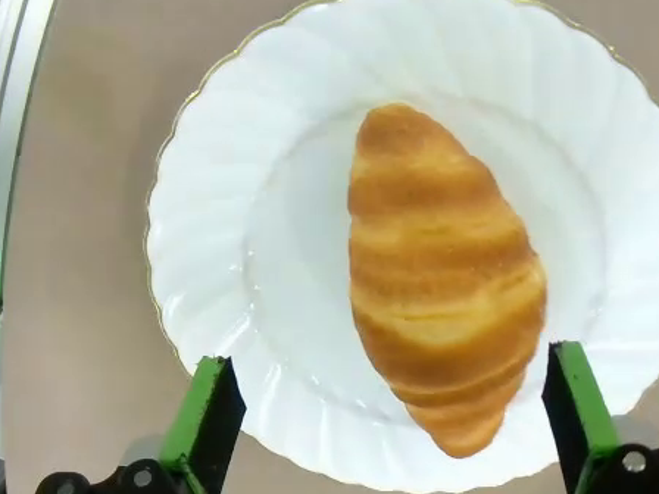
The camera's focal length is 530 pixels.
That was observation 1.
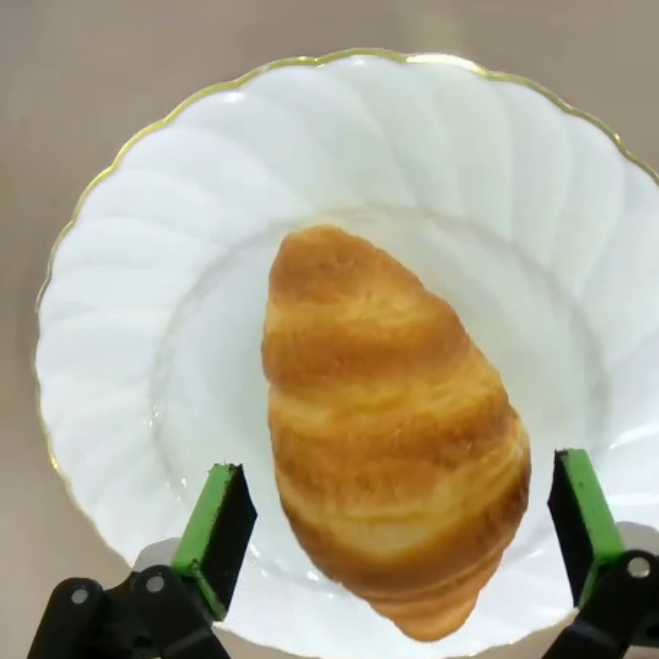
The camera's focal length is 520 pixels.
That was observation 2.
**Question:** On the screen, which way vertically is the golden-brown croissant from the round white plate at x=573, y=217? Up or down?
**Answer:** down

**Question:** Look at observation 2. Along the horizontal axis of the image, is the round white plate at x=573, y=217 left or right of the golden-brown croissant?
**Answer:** right

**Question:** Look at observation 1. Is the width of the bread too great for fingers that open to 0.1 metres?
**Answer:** Nope

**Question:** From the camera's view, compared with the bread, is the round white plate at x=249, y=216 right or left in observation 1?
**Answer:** left

